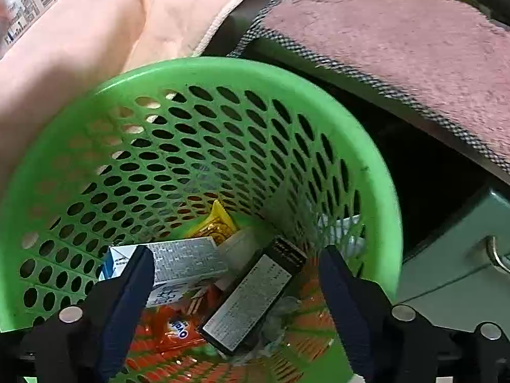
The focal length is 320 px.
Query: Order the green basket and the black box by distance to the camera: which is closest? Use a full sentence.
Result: When the green basket and the black box are compared by distance to the camera, the closer is the green basket.
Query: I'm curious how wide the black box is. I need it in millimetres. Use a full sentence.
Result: Edge to edge, the black box spans 40 mm.
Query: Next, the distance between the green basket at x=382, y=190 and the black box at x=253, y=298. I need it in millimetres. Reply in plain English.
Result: Straight-line distance, the green basket to the black box: 177 mm.
